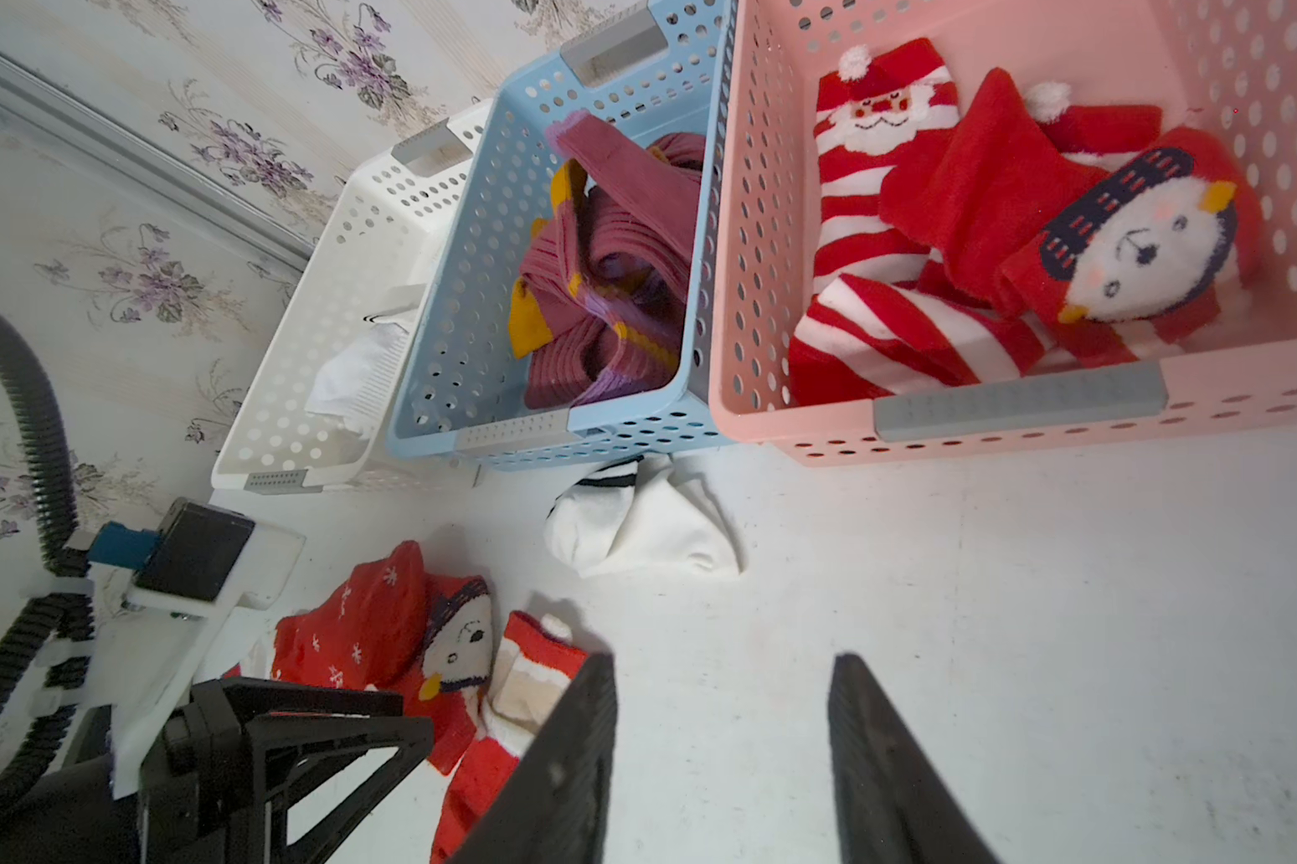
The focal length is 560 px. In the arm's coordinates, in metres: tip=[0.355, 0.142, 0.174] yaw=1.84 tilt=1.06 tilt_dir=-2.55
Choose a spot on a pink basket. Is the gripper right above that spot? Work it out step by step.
Pink basket: pixel (1207, 421)
Spot straight below the gripper: (920, 698)
Offset right in the picture ≈ 0.115 m
Offset up in the picture ≈ 0.080 m
Picture right, in the arm's axes = (cos(yaw), sin(yaw)) = (cos(1.84), sin(1.84)) = (-0.266, 0.964)
Picture up, in the arm's axes = (-sin(yaw), cos(yaw)) = (-0.964, -0.266)
Move = offset right * picture right + offset up * picture up = 0.115 * (-0.266, 0.964) + 0.080 * (-0.964, -0.266) = (-0.108, 0.090) m
Goal = tip + move = (0.355, 0.142) + (-0.108, 0.090) = (0.247, 0.232) m
Length of the move = sqrt((-0.108)^2 + 0.090^2) = 0.141 m
Lined up (within 0.02 m)? 0.141 >= 0.02, so no
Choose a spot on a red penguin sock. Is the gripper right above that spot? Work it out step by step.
Red penguin sock: pixel (364, 632)
Spot straight below the gripper: (920, 698)
Offset right in the picture ≈ -0.312 m
Offset up in the picture ≈ 0.029 m
Picture right, in the arm's axes = (cos(yaw), sin(yaw)) = (cos(1.84), sin(1.84)) = (-0.266, 0.964)
Picture up, in the arm's axes = (-sin(yaw), cos(yaw)) = (-0.964, -0.266)
Move = offset right * picture right + offset up * picture up = -0.312 * (-0.266, 0.964) + 0.029 * (-0.964, -0.266) = (0.055, -0.308) m
Goal = tip + move = (0.355, 0.142) + (0.055, -0.308) = (0.410, -0.166) m
Length of the move = sqrt(0.055^2 + (-0.308)^2) = 0.313 m
Lined up (within 0.02 m)? 0.313 >= 0.02, so no
